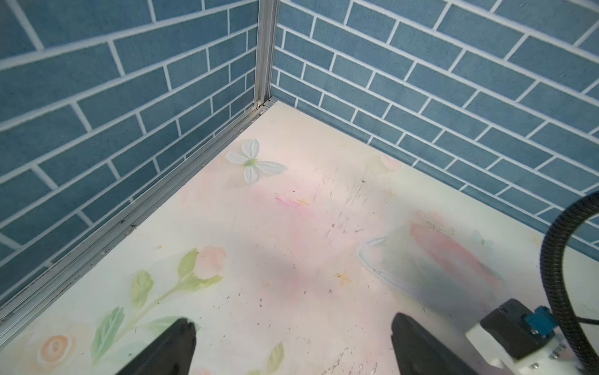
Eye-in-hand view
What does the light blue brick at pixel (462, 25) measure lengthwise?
Best guess, 11.1 centimetres.
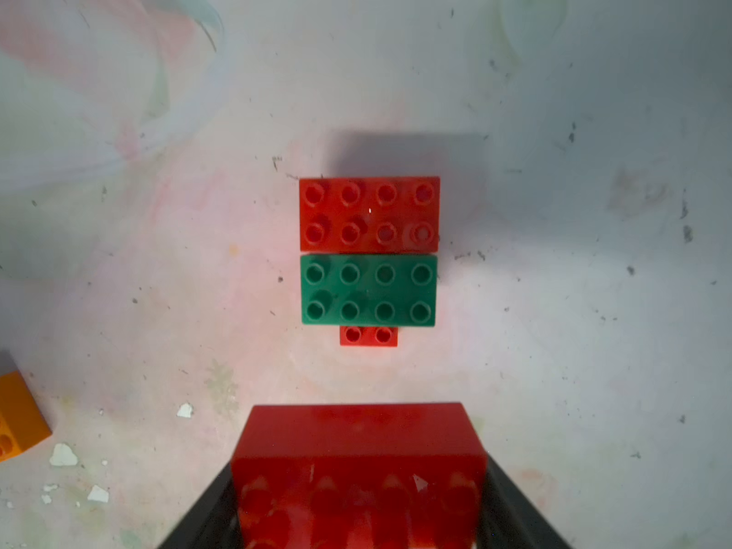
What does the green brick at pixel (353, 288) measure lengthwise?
Best guess, 6.1 centimetres.
